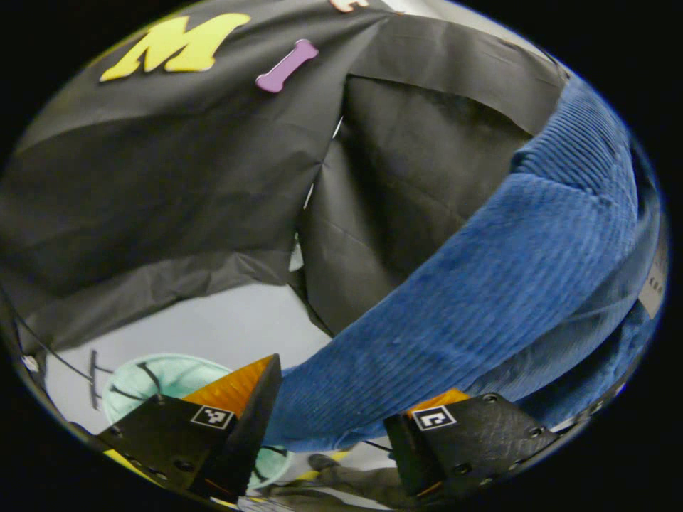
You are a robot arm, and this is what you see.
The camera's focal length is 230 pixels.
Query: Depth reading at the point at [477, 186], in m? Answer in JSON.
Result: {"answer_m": 0.559}
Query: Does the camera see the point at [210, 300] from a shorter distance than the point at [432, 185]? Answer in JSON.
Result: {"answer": false}
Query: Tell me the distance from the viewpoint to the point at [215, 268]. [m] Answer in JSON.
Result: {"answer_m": 0.963}
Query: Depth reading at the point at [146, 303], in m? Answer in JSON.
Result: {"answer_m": 0.708}
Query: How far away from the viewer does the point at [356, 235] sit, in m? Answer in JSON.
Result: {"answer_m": 0.870}
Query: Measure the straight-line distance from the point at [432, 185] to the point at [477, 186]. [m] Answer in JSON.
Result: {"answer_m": 0.144}
